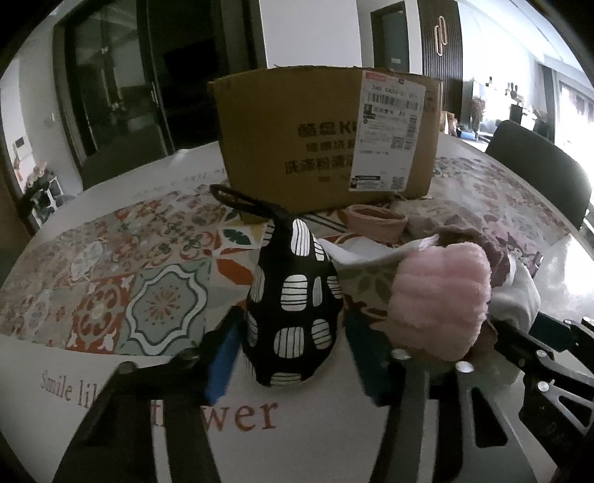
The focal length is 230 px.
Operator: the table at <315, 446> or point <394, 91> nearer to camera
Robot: The table at <315, 446>
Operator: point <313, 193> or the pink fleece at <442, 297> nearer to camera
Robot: The pink fleece at <442, 297>
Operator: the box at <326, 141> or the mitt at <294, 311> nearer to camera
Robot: The mitt
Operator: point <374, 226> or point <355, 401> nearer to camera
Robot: Point <355, 401>
